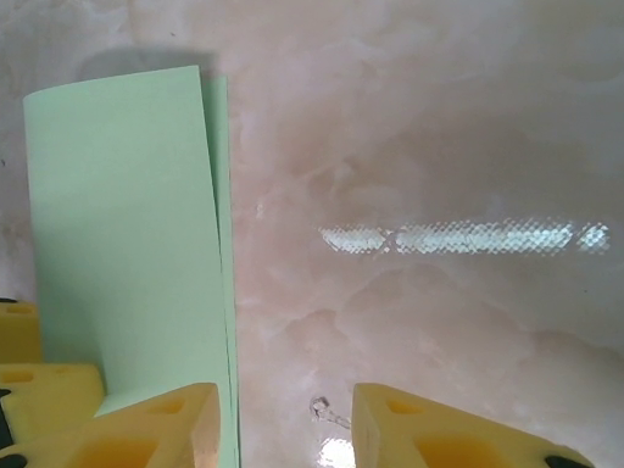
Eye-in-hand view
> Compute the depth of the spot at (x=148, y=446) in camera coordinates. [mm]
69 millimeters.
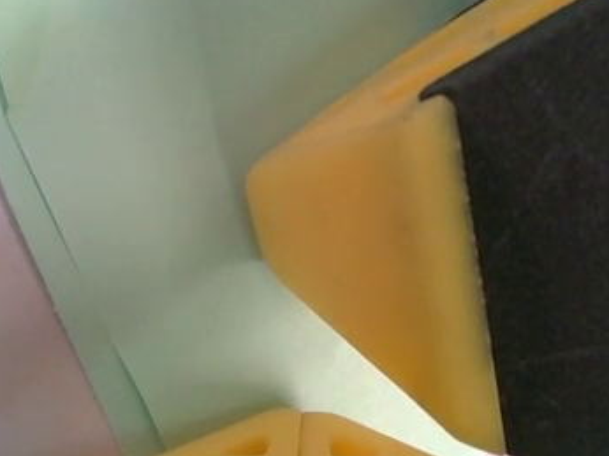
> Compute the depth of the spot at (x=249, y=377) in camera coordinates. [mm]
94 millimeters.
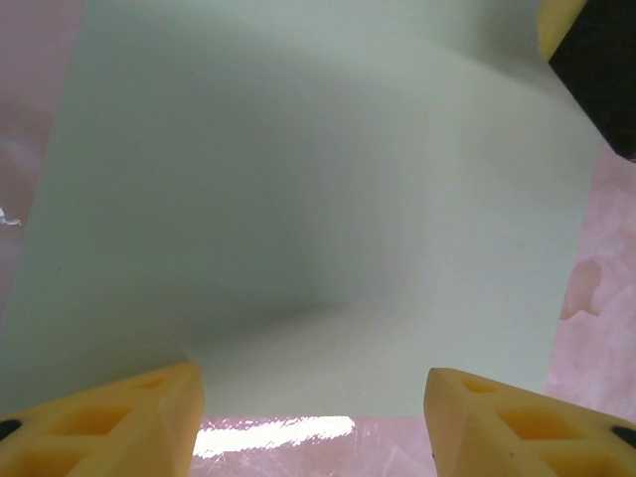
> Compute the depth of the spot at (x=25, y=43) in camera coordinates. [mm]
75 millimeters.
